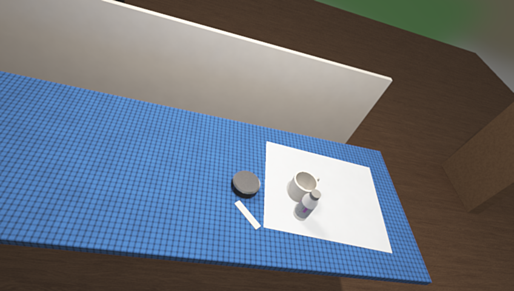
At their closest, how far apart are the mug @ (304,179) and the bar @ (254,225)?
147 mm

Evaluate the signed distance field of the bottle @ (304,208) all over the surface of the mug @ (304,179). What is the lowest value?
12 mm

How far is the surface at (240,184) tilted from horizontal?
1°

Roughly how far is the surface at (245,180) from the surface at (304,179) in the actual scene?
196 mm

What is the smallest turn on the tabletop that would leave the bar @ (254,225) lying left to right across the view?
48°

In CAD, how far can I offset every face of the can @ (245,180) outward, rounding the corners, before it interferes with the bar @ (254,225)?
10 mm

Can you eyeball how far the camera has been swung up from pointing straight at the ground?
46°

